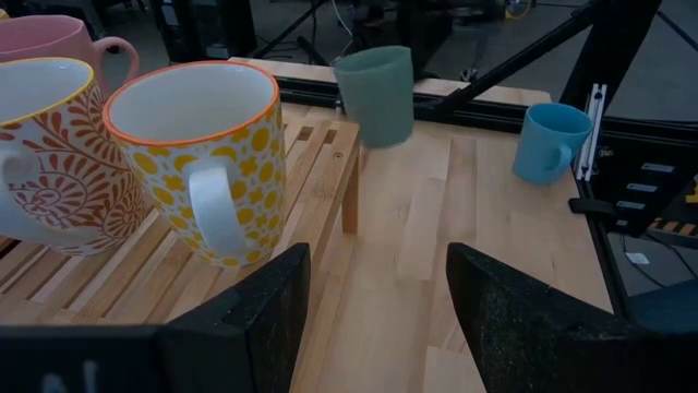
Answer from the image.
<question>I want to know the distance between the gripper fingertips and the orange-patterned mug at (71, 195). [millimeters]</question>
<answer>191 millimeters</answer>
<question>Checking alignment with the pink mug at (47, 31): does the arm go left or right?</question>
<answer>left</answer>
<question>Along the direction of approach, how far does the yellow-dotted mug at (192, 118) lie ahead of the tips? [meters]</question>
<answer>0.114 meters</answer>
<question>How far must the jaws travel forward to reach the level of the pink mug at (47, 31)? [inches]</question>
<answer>8.8 inches</answer>
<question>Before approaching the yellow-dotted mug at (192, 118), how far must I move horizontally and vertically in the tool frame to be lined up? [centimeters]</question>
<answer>left by 10.4 centimeters / up by 2.9 centimeters</answer>
